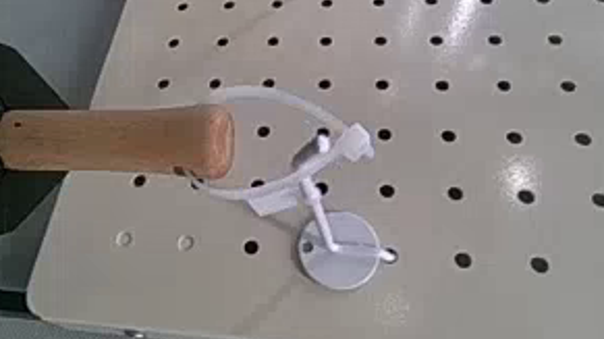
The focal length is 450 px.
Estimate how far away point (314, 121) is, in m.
0.22
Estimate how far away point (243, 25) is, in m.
0.26
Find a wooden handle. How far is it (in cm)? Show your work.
Position in the image: (173, 140)
Edge pixels: (73, 111), (73, 169)
Size in pixels = 169 - 111 = 58 px
Physical size ~ 1.4 cm
Depth = focal length * physical size / size in pixels = 450 * 1.4 / 58 = 10.9 cm
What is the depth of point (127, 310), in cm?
18.7
